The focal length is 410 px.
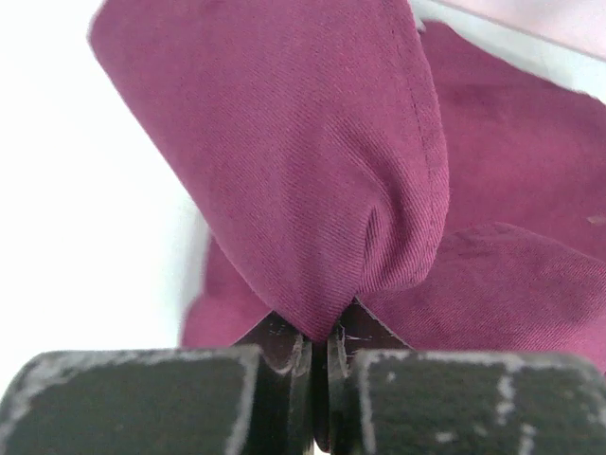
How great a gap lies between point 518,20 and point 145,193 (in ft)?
1.445

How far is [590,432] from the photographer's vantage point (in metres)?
0.029

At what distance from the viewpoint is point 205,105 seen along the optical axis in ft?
0.381

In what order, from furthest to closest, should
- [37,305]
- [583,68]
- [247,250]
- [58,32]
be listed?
[583,68] → [58,32] → [37,305] → [247,250]

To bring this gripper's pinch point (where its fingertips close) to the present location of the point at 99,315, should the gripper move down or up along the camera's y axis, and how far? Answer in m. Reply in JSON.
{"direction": "down", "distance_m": 0.046}

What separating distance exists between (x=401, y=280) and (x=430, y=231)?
0.63 inches

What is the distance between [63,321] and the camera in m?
0.298

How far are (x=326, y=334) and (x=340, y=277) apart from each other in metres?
0.014

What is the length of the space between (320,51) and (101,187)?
0.261 meters

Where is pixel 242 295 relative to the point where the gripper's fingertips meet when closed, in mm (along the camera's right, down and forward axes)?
(-47, 27, 123)

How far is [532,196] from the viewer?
35.0 cm

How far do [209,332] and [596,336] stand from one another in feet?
0.699

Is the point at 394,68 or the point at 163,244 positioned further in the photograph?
the point at 163,244

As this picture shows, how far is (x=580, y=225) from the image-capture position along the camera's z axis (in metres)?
0.356

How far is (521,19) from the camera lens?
0.444 m

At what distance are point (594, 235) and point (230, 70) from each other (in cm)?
37.9

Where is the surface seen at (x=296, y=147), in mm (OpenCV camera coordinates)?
(-1, -20, 103)

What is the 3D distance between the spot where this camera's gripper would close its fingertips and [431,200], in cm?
5.4

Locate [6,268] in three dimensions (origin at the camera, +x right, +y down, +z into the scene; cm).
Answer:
(-20.7, 2.9, 29.4)

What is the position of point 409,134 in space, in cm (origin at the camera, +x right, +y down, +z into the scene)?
(2.9, -2.5, 10.9)

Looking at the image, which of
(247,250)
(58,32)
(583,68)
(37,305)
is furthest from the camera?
(583,68)

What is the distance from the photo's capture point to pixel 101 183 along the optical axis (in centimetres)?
31.8

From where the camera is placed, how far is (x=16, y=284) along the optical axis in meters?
0.294

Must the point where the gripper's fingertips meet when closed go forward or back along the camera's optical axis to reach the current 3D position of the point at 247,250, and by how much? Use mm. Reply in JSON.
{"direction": "back", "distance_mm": 46}

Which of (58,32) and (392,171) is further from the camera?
(58,32)

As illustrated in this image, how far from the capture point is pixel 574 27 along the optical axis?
443 millimetres
